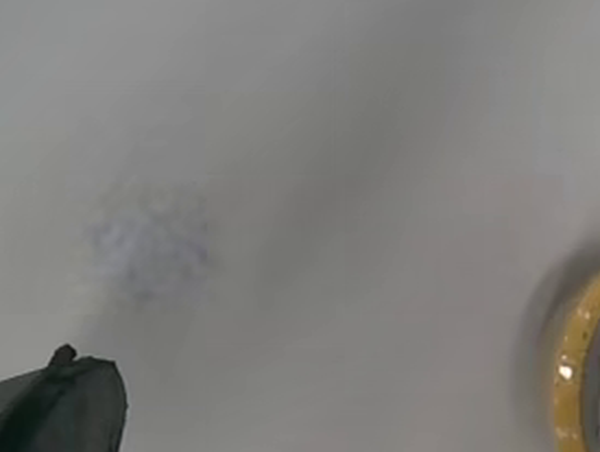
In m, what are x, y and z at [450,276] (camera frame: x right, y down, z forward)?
(0.024, 0.008, 0.135)

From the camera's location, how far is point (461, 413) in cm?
13.3

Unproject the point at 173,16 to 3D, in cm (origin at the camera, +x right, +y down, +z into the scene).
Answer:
(-2.1, -3.5, 14.8)

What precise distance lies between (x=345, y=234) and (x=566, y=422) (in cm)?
4.5

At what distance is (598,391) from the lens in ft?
0.402

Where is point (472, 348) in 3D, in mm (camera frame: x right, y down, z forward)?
(27, 19, 133)

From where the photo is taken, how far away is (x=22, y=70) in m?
0.155

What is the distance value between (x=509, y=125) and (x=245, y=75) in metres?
0.044

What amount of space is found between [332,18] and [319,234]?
35 millimetres

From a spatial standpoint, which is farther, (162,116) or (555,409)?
(162,116)

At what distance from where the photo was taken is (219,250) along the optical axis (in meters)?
0.145

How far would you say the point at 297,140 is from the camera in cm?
14.3

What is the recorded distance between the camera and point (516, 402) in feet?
0.429

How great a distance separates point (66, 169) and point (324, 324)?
0.053 m

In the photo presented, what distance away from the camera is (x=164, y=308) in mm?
147

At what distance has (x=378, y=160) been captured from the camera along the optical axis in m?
0.139

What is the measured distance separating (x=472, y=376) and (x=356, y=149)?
1.60 inches

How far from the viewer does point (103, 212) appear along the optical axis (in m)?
0.150

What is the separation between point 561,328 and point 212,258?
0.058 metres
